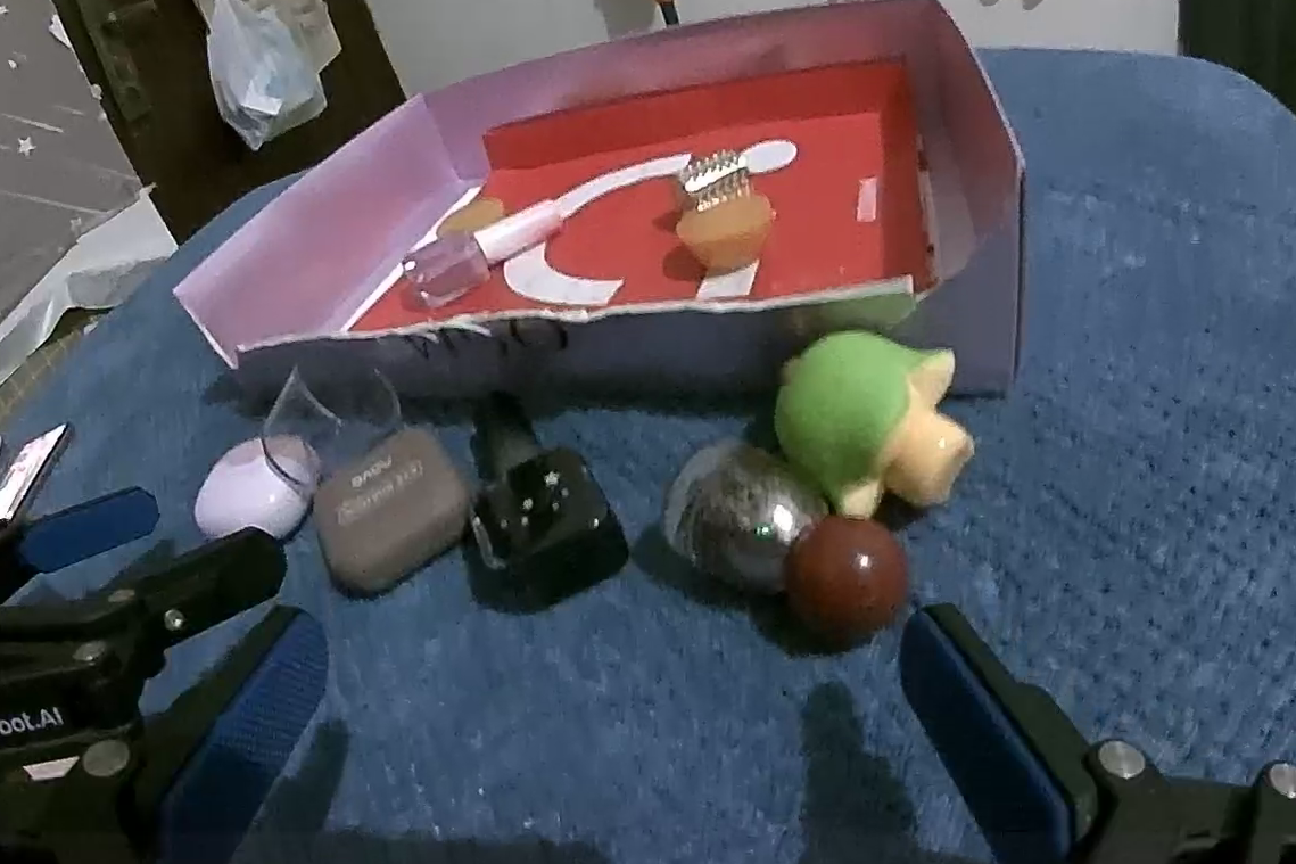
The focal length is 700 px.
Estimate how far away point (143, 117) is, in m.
0.838
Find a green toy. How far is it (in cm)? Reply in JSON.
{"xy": [858, 419], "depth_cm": 14.8}
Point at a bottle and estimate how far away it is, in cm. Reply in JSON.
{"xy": [440, 271], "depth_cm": 30.4}
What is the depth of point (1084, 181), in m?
0.240
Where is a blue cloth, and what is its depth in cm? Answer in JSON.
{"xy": [650, 841], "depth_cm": 12.1}
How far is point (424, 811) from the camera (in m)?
0.138
